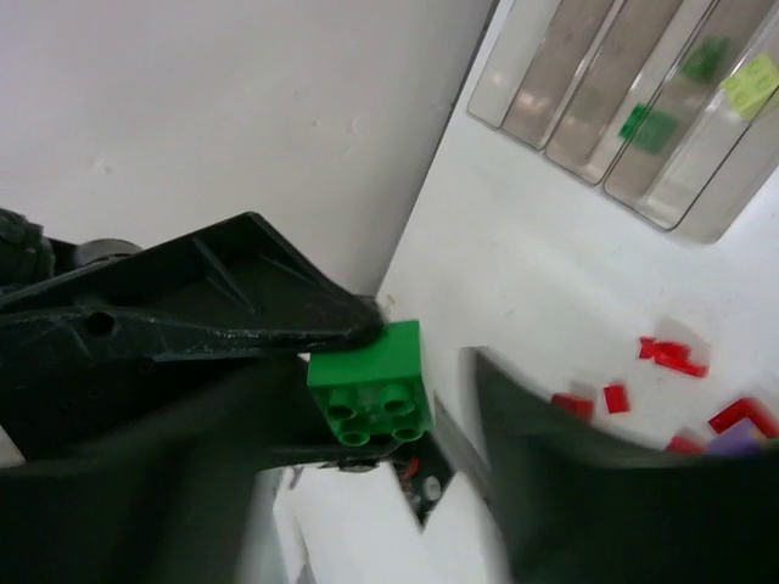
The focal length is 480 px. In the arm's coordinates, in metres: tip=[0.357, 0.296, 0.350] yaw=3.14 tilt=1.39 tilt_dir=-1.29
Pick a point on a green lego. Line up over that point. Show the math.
Green lego: at (369, 389)
Going straight down, the gripper lands: right of the image
Error right in the image: about 0.011 m (as if seen from straight overhead; perspective puts the point's pixel left of the landing spot)
Error up in the image: about -0.012 m
Image right, in the arm's axes = (cos(yaw), sin(yaw)) = (cos(3.14), sin(3.14)) = (-1.000, 0.002)
Image up, in the arm's axes = (-sin(yaw), cos(yaw)) = (-0.002, -1.000)
Move = error right * image right + error up * image up = 0.011 * (-1.000, 0.002) + (-0.012) * (-0.002, -1.000) = (-0.011, 0.012) m
New position = tip + move = (0.357, 0.296) + (-0.011, 0.012) = (0.346, 0.308) m
Length of the move = sqrt((-0.011)^2 + 0.012^2) = 0.016 m
Lined up to begin with (within 0.02 m)? 0.016 < 0.02, so yes
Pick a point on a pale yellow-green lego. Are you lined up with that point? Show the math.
Pale yellow-green lego: at (750, 85)
Going straight down, the gripper lands: right of the image
Error right in the image: about 0.041 m (as if seen from straight overhead; perspective puts the point's pixel left of the landing spot)
Error up in the image: about 0.225 m
Image right, in the arm's axes = (cos(yaw), sin(yaw)) = (cos(3.14), sin(3.14)) = (-1.000, 0.002)
Image up, in the arm's axes = (-sin(yaw), cos(yaw)) = (-0.002, -1.000)
Move = error right * image right + error up * image up = 0.041 * (-1.000, 0.002) + 0.225 * (-0.002, -1.000) = (-0.041, -0.225) m
New position = tip + move = (0.357, 0.296) + (-0.041, -0.225) = (0.316, 0.071) m
Length of the move = sqrt((-0.041)^2 + (-0.225)^2) = 0.229 m
Lined up (within 0.02 m)? 0.229 >= 0.02, so no
